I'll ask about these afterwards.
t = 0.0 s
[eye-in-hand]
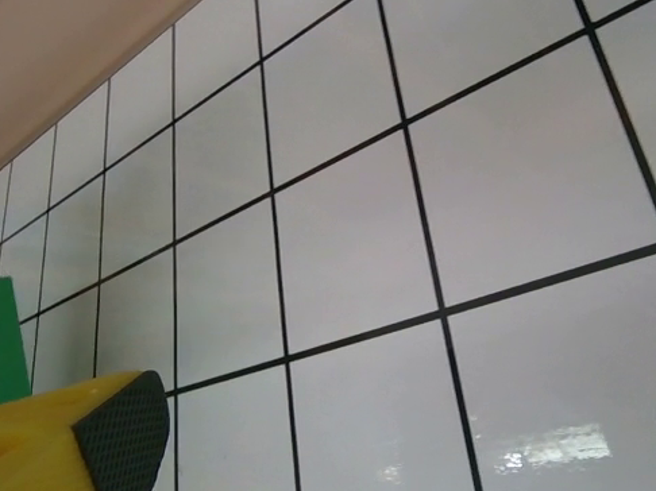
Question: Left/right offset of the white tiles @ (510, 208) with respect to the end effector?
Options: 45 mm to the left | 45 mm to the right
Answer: 45 mm to the right

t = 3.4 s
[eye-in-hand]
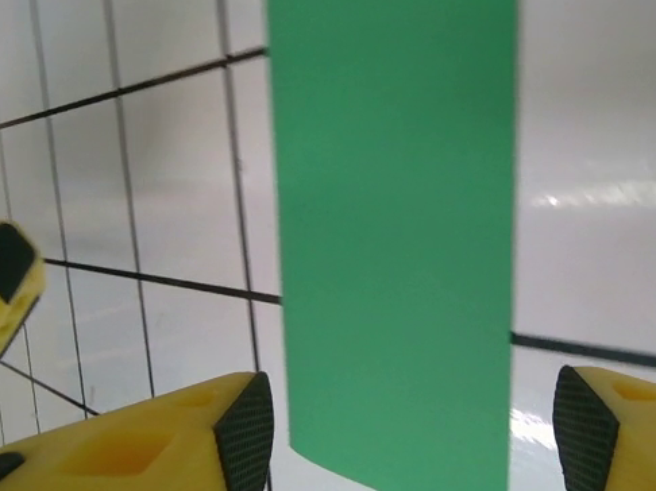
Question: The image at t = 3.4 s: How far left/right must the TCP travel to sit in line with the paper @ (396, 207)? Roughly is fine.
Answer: 4 mm to the left

